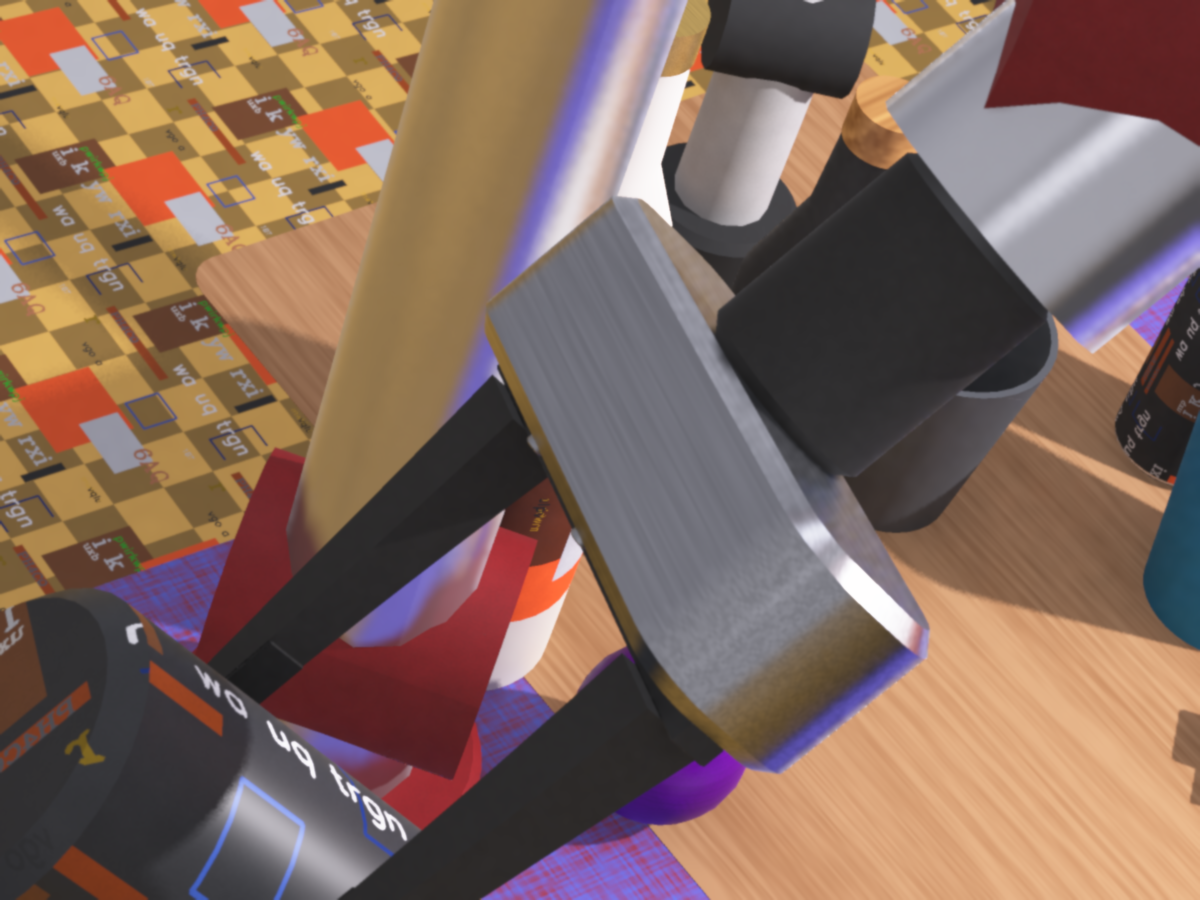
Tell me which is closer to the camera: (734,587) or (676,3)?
(734,587)

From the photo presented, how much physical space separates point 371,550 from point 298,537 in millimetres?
355

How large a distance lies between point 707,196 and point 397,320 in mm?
447

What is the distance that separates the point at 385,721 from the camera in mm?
1142

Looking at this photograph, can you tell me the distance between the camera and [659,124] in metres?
1.126

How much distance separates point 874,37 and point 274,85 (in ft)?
1.610

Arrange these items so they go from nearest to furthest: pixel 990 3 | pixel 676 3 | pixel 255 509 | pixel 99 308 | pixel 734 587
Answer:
pixel 734 587 → pixel 676 3 → pixel 255 509 → pixel 99 308 → pixel 990 3

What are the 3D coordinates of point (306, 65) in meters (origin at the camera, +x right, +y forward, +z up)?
(-0.207, 2.469, 0.271)

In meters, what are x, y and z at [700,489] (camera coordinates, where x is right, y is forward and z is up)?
(0.020, 0.681, -0.008)

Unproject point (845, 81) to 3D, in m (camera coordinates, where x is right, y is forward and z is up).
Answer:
(0.098, 1.391, 0.147)

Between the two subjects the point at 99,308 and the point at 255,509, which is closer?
the point at 255,509

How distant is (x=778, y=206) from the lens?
1472 millimetres

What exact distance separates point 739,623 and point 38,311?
1627 millimetres

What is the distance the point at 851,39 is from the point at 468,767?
0.347 meters

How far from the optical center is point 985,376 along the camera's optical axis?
4.623 feet

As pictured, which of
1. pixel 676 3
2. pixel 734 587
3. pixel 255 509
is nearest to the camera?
pixel 734 587

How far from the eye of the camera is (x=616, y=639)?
52.32 inches

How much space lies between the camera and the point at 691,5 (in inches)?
43.71

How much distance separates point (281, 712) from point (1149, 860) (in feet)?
1.186

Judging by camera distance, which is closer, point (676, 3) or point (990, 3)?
point (676, 3)

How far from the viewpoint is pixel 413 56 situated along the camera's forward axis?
98.68 inches

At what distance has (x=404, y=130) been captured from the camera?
0.982 meters

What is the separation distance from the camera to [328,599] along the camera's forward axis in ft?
2.534
